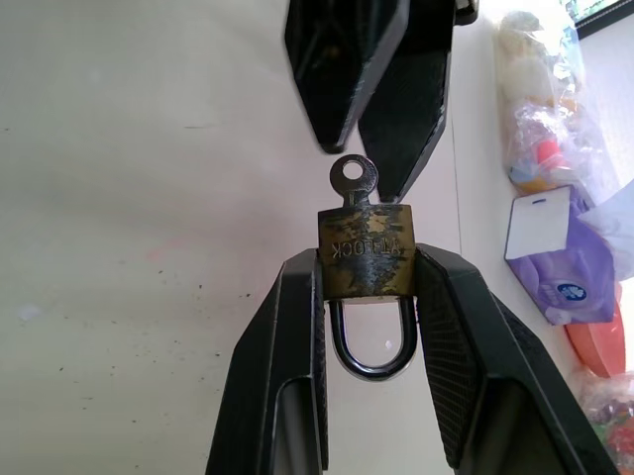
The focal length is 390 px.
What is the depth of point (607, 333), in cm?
47.2
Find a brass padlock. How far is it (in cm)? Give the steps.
Pixel: (367, 239)
Edge pixels: (364, 158), (371, 379)
Size in pixels = √((371 - 364)² + (379 - 158)²) = 221 px
Real size ≈ 5.5 cm
Depth = focal length · real size / size in pixels = 390 · 5.5 / 221 = 9.7 cm
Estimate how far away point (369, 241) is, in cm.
9.2
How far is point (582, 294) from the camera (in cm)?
38.8
